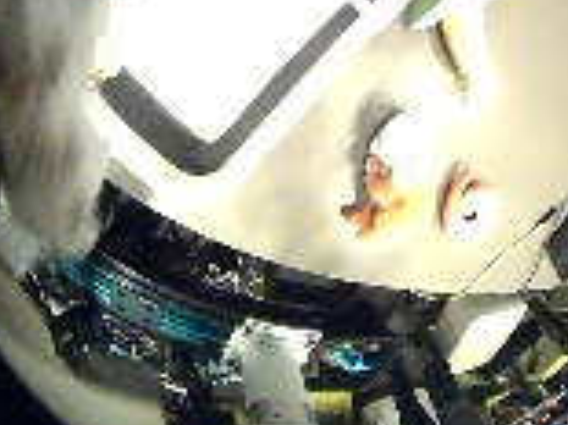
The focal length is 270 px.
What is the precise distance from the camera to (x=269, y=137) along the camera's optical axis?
26.5 cm

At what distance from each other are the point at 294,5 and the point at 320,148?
20.4 centimetres

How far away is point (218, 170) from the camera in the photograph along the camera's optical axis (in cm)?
30.2

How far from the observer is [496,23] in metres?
0.28

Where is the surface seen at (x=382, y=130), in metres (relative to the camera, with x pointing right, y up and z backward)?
(0.129, 0.104, -0.348)

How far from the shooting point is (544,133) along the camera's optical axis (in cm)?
40.7

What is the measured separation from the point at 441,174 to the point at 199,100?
396mm

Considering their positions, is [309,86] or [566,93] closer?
[309,86]

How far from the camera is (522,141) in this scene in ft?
1.35

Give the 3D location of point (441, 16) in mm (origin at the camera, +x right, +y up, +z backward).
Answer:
(201, 245, -256)

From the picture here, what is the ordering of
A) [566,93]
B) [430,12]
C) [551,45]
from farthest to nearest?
[566,93] > [551,45] > [430,12]

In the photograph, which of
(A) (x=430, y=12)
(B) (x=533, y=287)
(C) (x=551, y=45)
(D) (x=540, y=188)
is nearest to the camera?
(A) (x=430, y=12)

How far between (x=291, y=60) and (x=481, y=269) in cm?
62.8

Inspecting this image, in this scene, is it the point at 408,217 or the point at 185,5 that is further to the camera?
the point at 408,217

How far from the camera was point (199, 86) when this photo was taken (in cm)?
33.8

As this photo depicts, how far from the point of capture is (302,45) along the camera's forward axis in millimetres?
299

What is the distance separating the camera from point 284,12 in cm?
28.0

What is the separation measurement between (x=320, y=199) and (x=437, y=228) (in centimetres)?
23.9

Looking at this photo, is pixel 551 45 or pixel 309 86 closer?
pixel 309 86

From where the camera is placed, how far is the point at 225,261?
561mm

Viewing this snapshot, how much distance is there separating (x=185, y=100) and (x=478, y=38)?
0.41 m

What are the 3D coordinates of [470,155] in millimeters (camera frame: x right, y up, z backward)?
(324, 73, -421)

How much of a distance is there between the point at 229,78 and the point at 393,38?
235 millimetres
